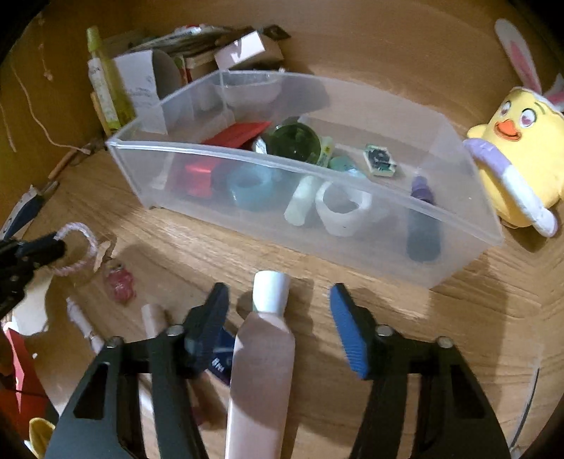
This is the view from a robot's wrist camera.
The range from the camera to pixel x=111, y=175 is 0.21 m.
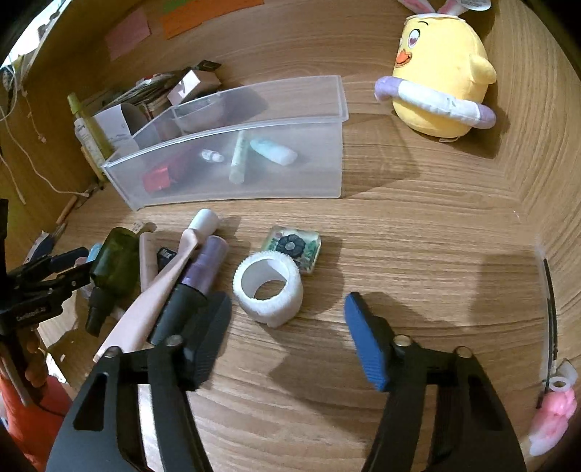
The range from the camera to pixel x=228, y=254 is 0.17 m.
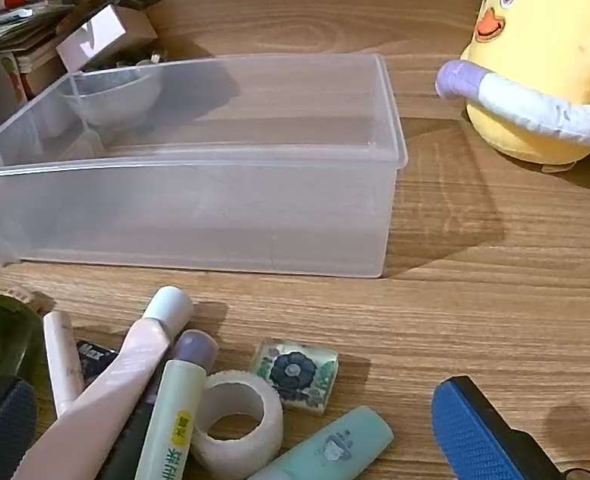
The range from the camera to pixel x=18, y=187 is 0.23 m.
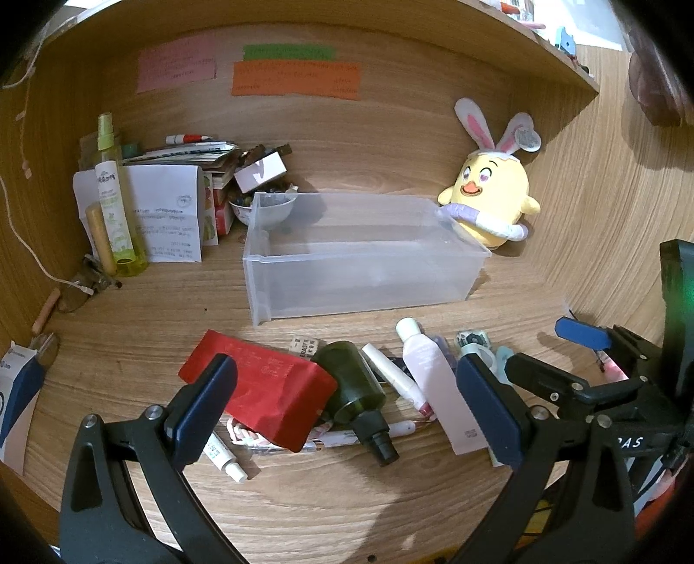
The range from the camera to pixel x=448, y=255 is 0.25 m.
